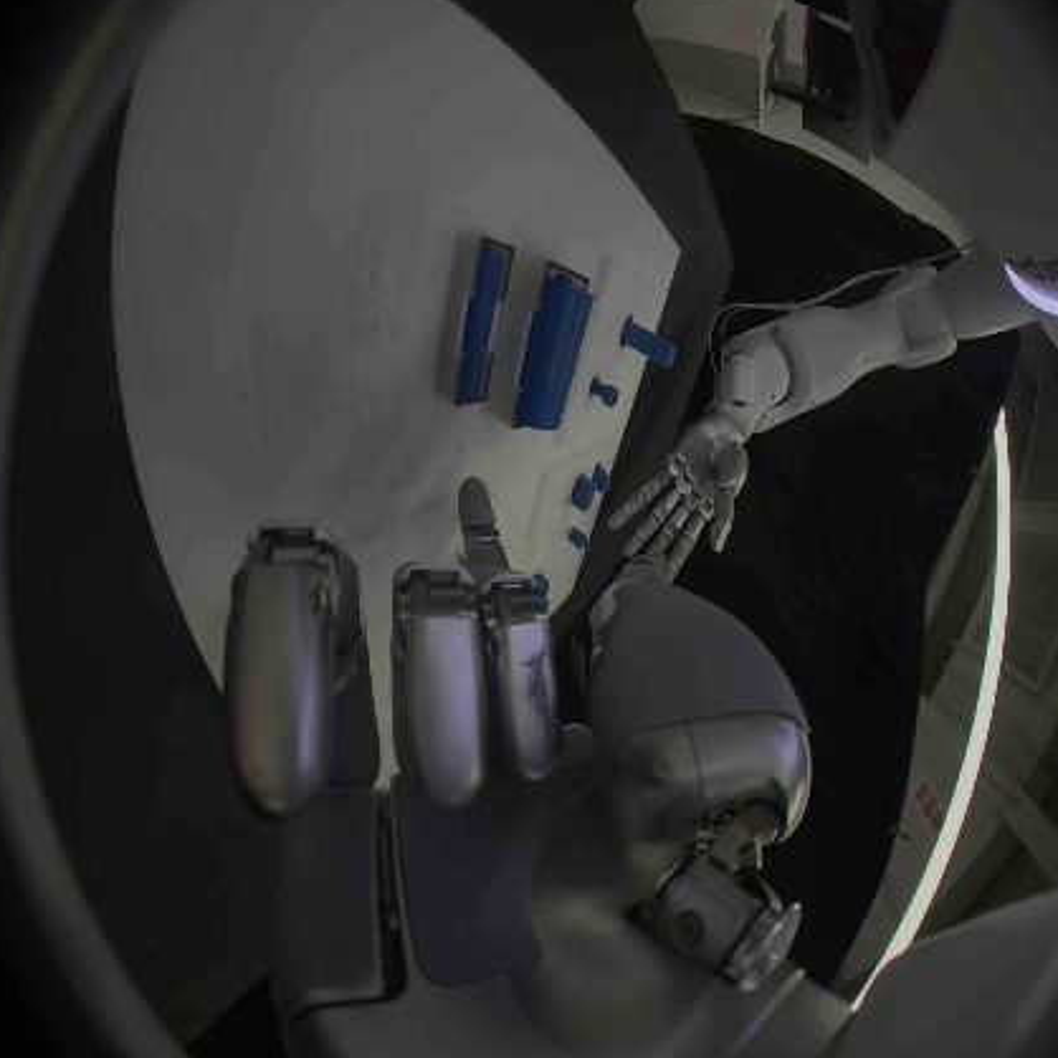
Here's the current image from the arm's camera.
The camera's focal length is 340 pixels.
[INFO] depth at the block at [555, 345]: 16.0 centimeters
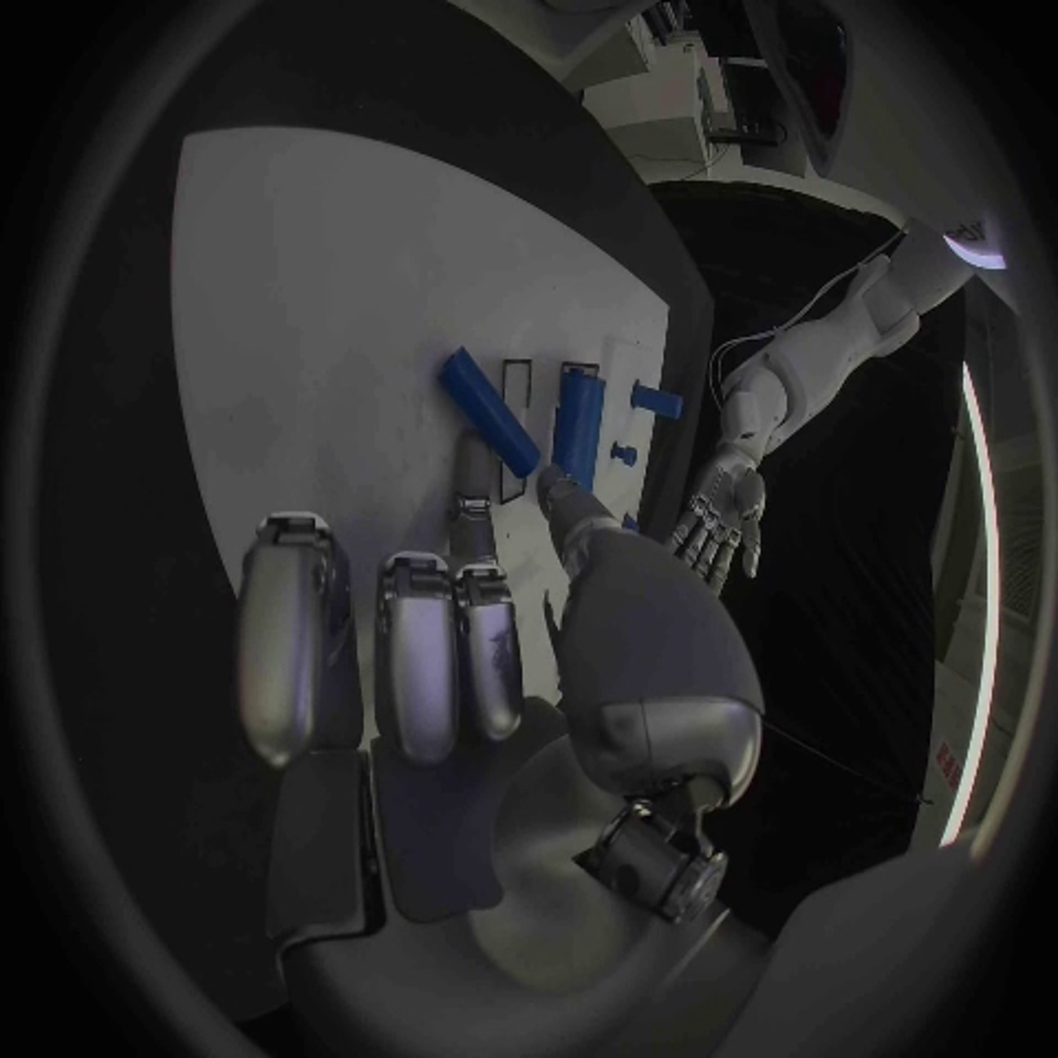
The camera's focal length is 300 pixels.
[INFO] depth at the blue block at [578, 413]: 15.6 centimeters
